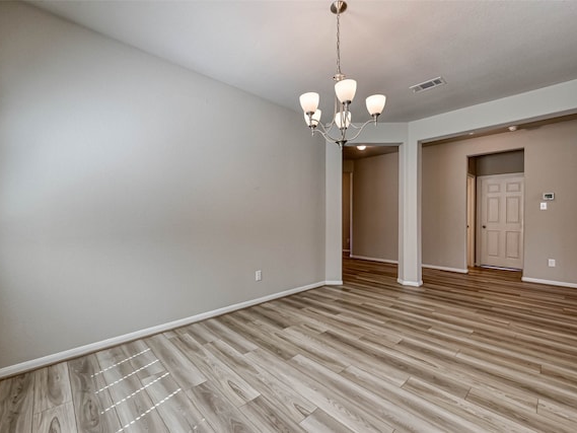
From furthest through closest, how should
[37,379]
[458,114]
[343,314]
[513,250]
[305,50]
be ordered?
[513,250] > [458,114] > [343,314] > [305,50] > [37,379]

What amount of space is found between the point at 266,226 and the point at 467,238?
4.59 m

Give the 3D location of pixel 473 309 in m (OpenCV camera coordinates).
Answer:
(2.27, 1.15, 3.19)

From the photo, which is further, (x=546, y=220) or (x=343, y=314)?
(x=546, y=220)

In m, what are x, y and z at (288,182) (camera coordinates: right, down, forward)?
(0.00, -0.50, 3.81)

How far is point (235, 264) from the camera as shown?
3240 millimetres

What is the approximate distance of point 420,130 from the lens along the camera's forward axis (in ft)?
13.9

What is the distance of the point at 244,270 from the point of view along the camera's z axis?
3.34 meters

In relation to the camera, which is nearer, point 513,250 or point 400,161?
point 400,161

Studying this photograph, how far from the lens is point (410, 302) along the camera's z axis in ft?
11.4

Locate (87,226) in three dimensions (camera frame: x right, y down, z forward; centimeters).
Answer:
(-169, 9, 226)

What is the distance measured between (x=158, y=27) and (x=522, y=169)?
658 centimetres

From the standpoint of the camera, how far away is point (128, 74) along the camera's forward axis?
2467mm

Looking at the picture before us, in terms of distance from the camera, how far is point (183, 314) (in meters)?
2.83

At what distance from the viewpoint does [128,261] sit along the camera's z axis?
2.46m

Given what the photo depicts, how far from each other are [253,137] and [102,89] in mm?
1576

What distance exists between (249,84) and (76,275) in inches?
102

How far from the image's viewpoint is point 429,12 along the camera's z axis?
1992 millimetres

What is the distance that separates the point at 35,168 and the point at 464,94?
14.9 ft

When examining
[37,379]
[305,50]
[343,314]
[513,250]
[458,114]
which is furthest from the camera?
[513,250]

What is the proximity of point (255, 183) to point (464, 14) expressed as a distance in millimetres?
2533

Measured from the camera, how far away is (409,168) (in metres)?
4.35
